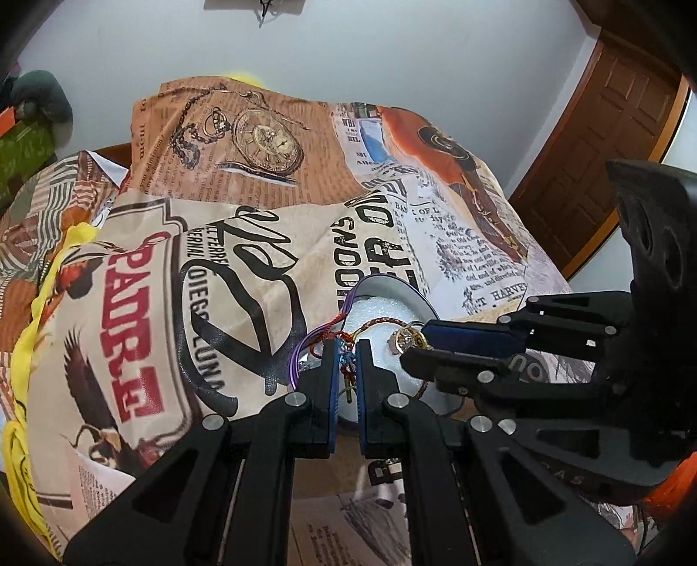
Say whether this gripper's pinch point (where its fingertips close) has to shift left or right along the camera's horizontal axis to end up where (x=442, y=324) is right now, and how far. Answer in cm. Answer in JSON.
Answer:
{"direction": "right", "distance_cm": 5.2}

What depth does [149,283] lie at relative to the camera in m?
0.13

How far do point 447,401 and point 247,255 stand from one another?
17.1 centimetres

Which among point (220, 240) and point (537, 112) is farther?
point (537, 112)

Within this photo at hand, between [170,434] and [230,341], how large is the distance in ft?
0.21

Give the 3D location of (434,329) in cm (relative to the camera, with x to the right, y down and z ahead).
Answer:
(4.8, 2.7, 14.3)

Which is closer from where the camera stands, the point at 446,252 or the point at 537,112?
the point at 446,252

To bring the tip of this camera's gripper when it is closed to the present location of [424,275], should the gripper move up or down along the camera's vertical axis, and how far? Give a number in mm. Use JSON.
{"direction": "up", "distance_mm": 39}

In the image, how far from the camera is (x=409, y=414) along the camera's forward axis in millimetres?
71

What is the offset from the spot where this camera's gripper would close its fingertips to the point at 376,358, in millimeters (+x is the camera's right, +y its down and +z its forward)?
(16, 11, 19)

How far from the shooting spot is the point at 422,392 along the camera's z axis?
0.477 feet

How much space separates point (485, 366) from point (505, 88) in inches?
72.79

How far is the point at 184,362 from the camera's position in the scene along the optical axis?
0.12 meters

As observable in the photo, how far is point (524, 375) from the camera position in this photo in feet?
0.51

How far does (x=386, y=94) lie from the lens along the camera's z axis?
3.635ft

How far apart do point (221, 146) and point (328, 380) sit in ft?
1.15

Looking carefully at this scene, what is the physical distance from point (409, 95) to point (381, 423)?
4.897 feet

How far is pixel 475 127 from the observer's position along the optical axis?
1367 mm

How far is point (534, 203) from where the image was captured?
1644 mm

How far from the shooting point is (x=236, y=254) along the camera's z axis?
7.40 inches

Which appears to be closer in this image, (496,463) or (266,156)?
(496,463)

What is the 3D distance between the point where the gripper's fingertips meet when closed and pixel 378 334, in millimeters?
34

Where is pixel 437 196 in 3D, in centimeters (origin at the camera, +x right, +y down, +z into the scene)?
(12.0, -11.4, 33.8)

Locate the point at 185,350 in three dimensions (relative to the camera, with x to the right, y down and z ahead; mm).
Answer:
(-91, 39, 125)

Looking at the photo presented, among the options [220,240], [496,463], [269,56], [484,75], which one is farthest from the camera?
[484,75]

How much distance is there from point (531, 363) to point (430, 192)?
0.25 m

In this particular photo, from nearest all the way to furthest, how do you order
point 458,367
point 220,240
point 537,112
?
point 458,367 < point 220,240 < point 537,112
